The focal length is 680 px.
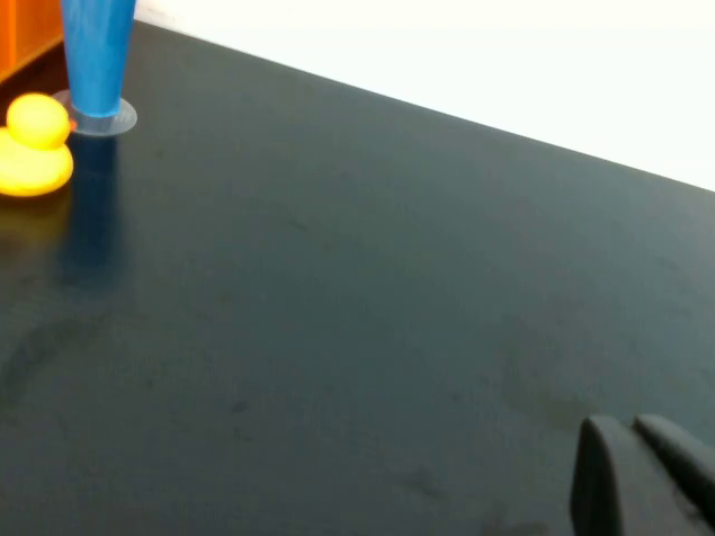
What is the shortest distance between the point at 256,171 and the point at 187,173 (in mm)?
45

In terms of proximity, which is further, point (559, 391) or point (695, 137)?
point (695, 137)

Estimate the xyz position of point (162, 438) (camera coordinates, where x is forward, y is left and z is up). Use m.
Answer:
(0.279, 0.080, -0.070)

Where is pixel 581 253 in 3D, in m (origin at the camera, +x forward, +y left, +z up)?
(0.487, -0.159, 0.010)

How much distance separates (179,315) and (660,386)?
27.8cm

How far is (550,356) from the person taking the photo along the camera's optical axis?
1.289ft

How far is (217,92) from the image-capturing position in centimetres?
49.4

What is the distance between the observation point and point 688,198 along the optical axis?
613mm

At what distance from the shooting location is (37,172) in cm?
35.2

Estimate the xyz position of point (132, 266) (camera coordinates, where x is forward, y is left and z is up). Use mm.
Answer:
(344, 113, 1)

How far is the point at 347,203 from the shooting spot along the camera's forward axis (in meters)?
0.444

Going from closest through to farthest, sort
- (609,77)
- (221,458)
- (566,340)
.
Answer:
1. (221,458)
2. (566,340)
3. (609,77)

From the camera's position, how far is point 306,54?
0.564 metres

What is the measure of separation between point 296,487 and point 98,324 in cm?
11.7

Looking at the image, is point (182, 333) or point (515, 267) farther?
point (515, 267)

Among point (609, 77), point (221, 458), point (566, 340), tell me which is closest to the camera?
point (221, 458)

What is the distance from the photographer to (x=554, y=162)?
1.914 feet

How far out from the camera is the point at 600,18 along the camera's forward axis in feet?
1.784

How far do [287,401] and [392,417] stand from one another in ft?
0.167

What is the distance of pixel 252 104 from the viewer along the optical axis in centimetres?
49.9

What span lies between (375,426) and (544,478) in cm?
8.5

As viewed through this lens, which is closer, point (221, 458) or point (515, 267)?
point (221, 458)

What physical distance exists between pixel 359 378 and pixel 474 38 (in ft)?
1.104
